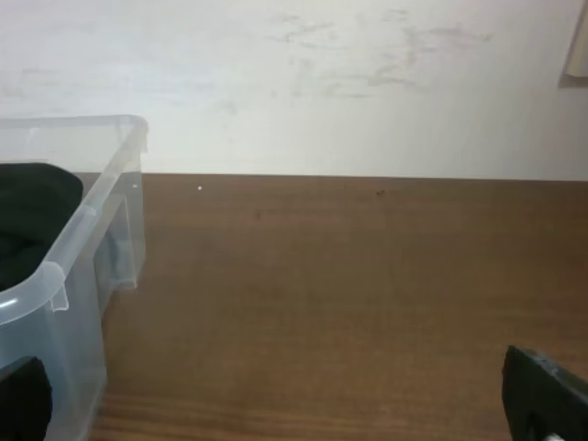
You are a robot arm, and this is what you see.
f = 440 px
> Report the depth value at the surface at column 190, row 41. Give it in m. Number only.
0.544
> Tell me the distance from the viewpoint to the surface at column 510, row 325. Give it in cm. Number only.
37.4
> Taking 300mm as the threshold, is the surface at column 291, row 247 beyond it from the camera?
Yes.
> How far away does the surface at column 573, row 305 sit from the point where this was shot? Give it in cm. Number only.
40.1
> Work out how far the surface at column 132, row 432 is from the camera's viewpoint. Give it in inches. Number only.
10.6
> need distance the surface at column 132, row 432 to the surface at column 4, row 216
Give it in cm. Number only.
16.1
